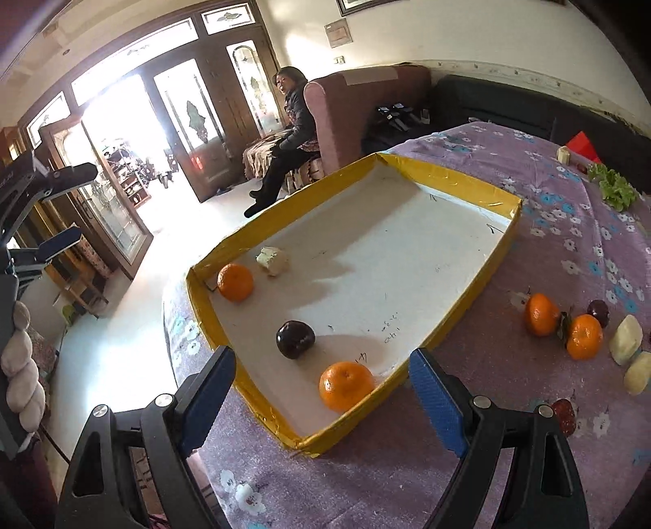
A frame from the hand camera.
1. How wide must the gripper open to fit around the dark plum? [millimeters]
29 mm
2. Camera-wise, the purple flowered tablecloth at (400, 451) or the pink sofa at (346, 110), which is closer?
The purple flowered tablecloth
3. quick check: the person or the orange closer to cam?
The orange
4. hey which is further back, the dark plum or the yellow-rimmed tray
The yellow-rimmed tray
